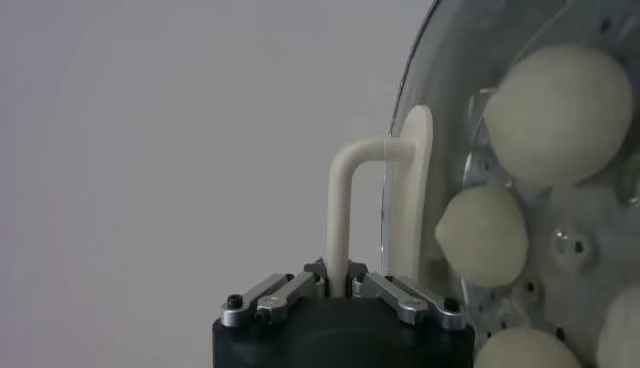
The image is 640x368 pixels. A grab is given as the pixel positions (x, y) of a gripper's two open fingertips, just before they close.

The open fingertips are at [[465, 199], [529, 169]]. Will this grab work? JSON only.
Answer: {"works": false, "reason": "slips"}

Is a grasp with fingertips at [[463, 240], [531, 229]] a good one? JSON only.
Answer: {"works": true}

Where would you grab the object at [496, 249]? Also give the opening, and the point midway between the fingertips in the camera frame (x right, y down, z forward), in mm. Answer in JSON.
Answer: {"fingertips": [[486, 175], [496, 298]], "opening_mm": 89, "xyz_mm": [124, 35, 238]}

